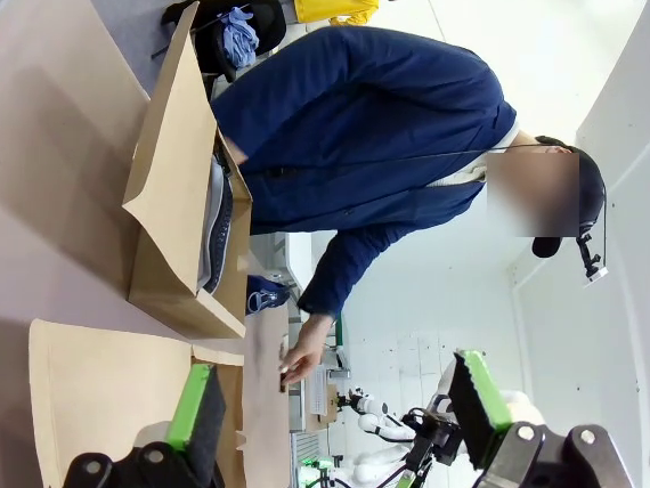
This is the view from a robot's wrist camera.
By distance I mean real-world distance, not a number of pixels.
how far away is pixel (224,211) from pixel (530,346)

Approx. 391 cm

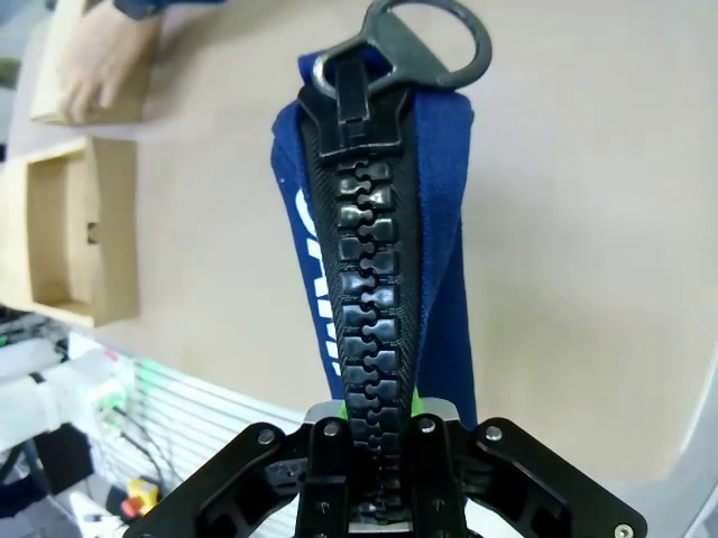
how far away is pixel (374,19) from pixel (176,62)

Approx. 47 cm

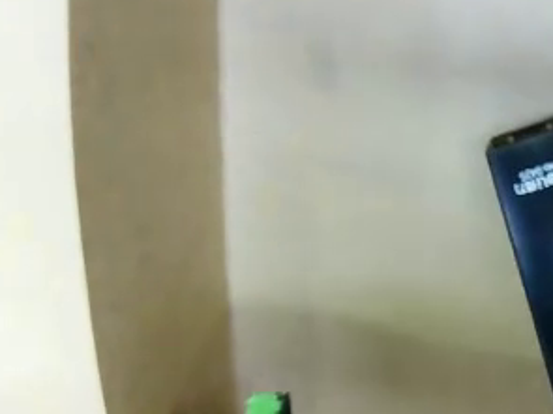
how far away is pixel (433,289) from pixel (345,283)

Approx. 3 cm

